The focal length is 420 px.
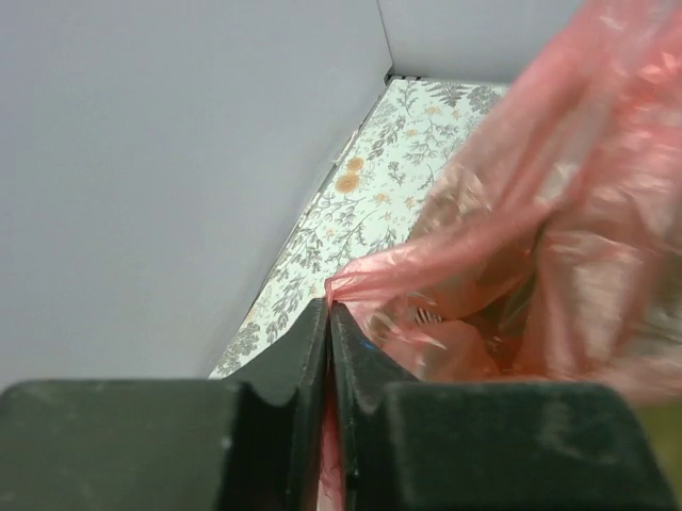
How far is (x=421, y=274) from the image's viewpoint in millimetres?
149

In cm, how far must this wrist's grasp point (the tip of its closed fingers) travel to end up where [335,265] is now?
44.7

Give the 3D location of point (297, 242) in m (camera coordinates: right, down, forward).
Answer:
(-0.053, -0.026, 0.640)

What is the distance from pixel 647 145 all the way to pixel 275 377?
0.558 ft

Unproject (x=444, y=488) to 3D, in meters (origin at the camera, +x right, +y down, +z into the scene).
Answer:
(0.008, 0.017, 0.030)

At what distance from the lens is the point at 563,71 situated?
19.2 cm

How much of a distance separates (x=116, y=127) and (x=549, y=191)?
0.393 meters

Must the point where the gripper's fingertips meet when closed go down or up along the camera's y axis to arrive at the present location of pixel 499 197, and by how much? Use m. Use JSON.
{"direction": "up", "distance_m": 0.044}

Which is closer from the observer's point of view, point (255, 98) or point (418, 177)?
point (255, 98)

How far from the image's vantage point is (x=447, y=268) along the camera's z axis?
15.4 centimetres

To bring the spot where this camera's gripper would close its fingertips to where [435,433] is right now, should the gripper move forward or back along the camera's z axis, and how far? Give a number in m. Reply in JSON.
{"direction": "back", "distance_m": 0.117}

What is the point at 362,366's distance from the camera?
86 millimetres

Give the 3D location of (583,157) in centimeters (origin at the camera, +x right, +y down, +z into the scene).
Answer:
(10.2, -4.2, 16.8)

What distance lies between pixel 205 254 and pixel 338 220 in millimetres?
208

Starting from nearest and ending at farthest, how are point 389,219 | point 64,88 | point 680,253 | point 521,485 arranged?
1. point 521,485
2. point 680,253
3. point 64,88
4. point 389,219

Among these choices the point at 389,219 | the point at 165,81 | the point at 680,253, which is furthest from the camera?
the point at 389,219

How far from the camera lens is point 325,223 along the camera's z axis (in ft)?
2.108

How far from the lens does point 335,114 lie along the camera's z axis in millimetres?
693

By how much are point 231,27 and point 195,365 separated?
0.427 m

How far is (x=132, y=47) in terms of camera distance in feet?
1.304

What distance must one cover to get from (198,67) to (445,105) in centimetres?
41.4

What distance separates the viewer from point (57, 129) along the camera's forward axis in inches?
14.18

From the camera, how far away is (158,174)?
452mm

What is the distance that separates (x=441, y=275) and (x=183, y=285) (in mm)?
424

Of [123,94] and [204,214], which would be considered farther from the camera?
[204,214]

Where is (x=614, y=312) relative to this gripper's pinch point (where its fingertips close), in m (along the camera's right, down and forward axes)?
(0.103, 0.001, 0.000)

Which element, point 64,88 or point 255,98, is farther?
point 255,98
